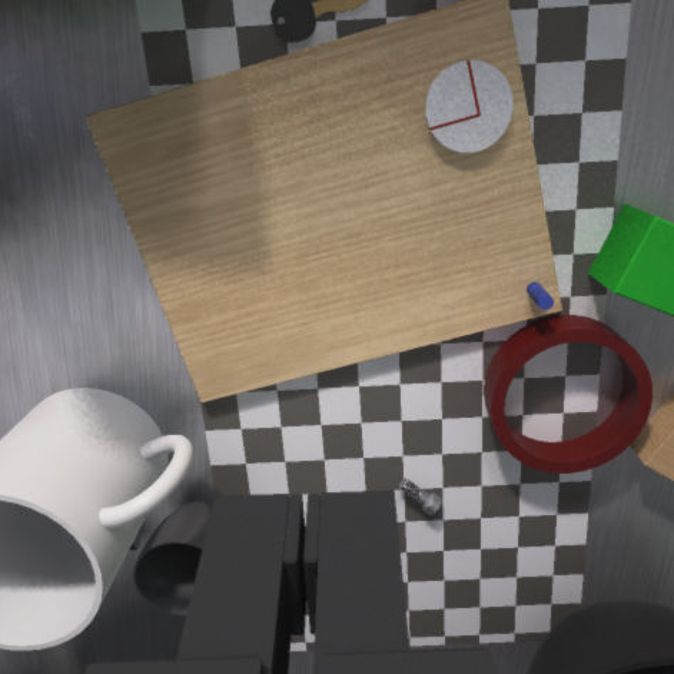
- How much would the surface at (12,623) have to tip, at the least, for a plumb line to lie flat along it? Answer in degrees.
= 0
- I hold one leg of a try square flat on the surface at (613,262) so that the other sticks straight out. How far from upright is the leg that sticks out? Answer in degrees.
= 90
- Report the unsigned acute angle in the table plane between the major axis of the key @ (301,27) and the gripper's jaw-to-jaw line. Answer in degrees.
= 12
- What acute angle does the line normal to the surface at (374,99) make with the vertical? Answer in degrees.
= 0
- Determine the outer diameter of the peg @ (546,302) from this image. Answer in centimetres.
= 0.8
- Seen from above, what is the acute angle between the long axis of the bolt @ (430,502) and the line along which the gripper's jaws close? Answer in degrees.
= 40
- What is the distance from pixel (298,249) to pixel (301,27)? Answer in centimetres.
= 10.9
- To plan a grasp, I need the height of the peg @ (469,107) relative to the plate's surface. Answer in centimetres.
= 0.7
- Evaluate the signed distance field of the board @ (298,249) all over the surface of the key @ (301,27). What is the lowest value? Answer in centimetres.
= 0.5
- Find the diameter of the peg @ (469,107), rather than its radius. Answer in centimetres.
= 4.3
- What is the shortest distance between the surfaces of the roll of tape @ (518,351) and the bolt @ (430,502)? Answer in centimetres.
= 5.7
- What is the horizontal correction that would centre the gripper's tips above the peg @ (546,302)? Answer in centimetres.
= 10.7
